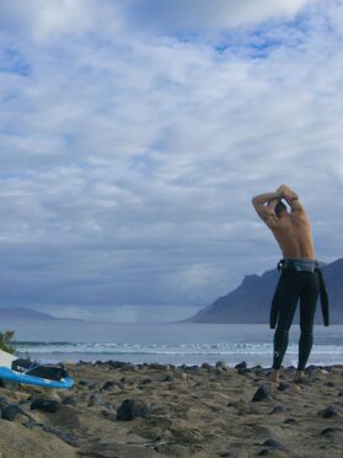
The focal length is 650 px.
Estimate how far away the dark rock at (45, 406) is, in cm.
499.2
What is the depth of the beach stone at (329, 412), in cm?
557.0
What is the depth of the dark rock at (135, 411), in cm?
510.9
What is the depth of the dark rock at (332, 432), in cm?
461.3
